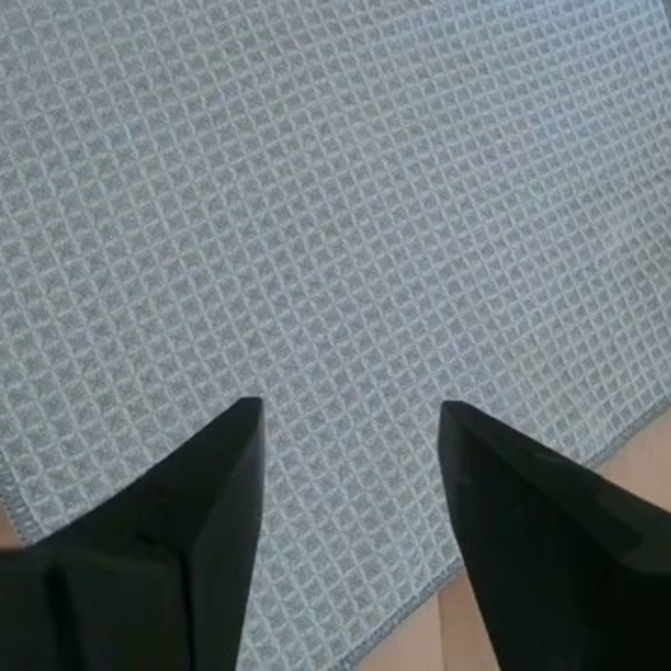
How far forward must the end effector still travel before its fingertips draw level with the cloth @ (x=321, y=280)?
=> About 113 mm along the axis.
